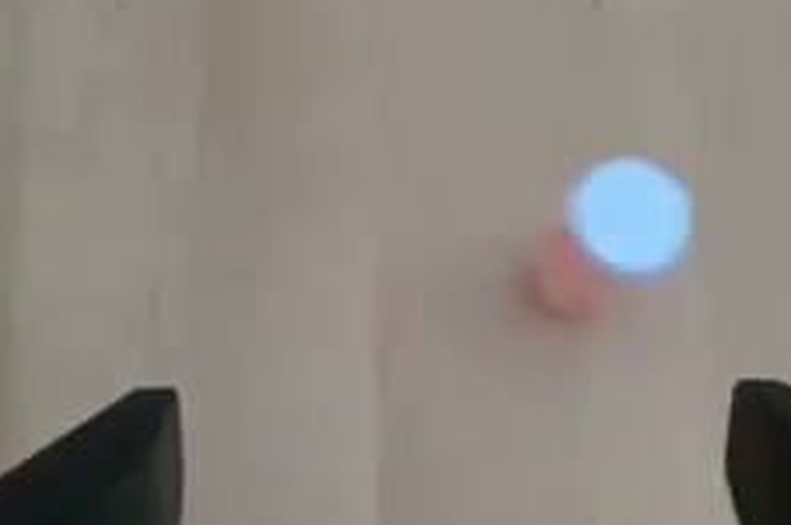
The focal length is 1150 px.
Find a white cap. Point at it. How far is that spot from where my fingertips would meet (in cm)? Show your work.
Where the fingertips would meet: pixel (482, 443), depth ≈ 10.9 cm
White cap: pixel (628, 218), depth ≈ 25.4 cm
Ahead = object depth - fingertip depth = 25.4 - 10.9 = 14.5 cm
Right of the fingertips ≈ 4.7 cm
Down from the fingertips ≈ -2.5 cm
Straight-line distance = √(ahead² + right² + down²) = √(14.5² + 4.7² + (-2.5)²) = 15.4 cm
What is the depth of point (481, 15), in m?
0.330
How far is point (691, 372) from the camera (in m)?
0.308
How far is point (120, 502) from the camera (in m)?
0.083
